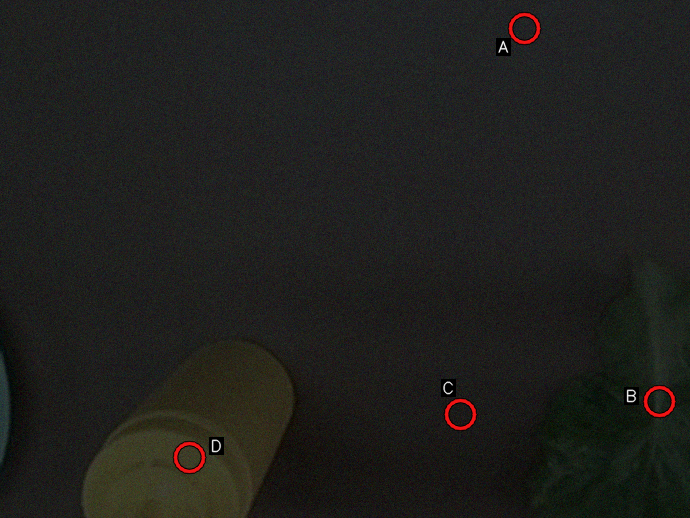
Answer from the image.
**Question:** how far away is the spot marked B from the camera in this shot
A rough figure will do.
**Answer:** 518 mm

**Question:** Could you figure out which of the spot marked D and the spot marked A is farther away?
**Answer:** the spot marked A

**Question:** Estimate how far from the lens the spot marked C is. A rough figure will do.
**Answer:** 554 mm

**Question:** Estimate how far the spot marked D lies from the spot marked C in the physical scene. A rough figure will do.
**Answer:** 195 mm

